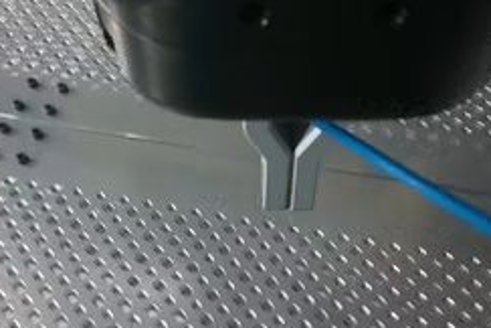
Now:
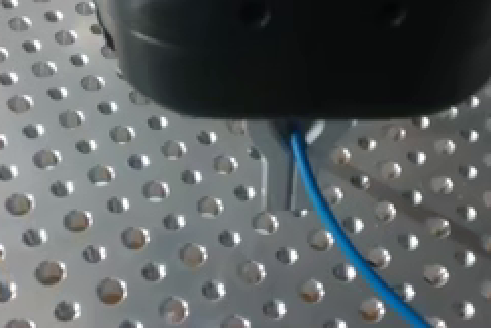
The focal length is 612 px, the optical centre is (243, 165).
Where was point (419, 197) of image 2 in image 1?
out of view
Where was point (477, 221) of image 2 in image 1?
out of view
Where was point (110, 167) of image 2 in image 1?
out of view
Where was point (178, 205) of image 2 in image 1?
out of view
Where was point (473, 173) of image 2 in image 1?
out of view
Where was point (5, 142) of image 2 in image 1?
out of view
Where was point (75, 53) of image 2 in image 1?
out of view
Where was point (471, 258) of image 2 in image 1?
out of view
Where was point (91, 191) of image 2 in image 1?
out of view
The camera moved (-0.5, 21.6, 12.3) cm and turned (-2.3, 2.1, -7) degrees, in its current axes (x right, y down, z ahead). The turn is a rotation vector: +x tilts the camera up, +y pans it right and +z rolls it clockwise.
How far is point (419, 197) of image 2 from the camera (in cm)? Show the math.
In image 1: out of view, so can't triangulate
Estimated depth ~ 23.1 cm
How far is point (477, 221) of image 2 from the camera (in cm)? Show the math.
In image 1: out of view, so can't triangulate
Estimated depth ~ 22.6 cm
